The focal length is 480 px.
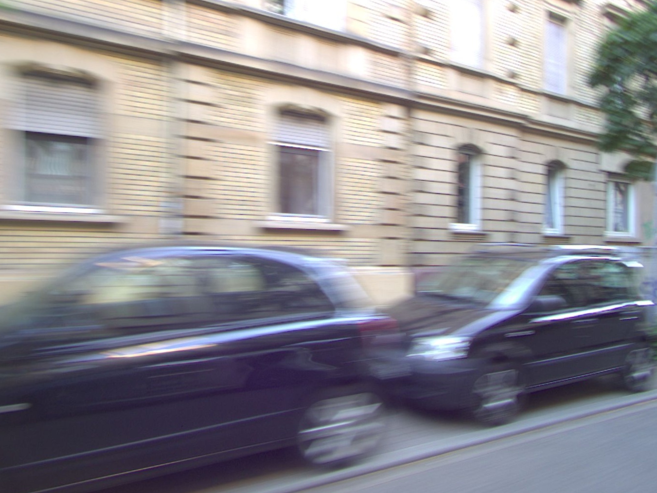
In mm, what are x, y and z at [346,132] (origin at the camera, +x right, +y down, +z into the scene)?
(339, -2069, 9072)

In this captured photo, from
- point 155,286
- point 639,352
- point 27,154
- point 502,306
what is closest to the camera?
point 155,286

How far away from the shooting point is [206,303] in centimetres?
289

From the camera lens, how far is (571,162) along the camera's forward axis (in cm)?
1308

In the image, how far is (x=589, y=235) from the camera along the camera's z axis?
1345 centimetres

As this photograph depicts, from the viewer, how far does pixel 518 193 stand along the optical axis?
11.9 m

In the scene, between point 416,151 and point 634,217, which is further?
point 634,217

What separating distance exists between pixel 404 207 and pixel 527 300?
5535 millimetres

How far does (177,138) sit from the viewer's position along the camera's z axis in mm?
7351

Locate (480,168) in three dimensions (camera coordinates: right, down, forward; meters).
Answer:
(3.46, -1.71, 11.10)

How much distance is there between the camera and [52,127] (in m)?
6.73

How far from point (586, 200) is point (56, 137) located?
12834 mm

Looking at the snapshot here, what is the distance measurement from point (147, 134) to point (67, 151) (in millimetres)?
1211

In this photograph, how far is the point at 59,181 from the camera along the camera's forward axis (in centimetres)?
698

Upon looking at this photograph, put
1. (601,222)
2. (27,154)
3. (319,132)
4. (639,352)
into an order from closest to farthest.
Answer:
1. (639,352)
2. (27,154)
3. (319,132)
4. (601,222)

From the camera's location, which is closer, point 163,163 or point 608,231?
point 163,163

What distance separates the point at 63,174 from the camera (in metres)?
7.06

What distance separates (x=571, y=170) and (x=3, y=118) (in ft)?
42.0

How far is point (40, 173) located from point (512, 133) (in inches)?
390

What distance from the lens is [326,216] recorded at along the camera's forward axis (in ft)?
29.5

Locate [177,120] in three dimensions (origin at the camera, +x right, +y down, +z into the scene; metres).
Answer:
(-2.36, -1.88, 7.34)

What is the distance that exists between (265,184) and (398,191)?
290 centimetres

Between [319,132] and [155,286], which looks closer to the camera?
[155,286]
